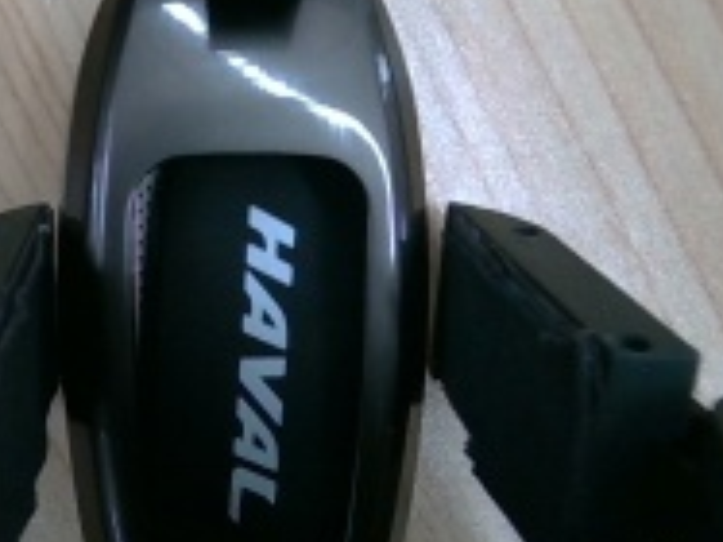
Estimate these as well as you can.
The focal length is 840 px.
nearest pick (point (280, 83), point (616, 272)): Point (280, 83)
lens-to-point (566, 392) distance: 0.074 metres
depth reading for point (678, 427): 0.074 metres
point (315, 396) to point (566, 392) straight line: 0.025 metres
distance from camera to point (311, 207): 0.084 metres
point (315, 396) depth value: 0.087 metres
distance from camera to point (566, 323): 0.076 metres
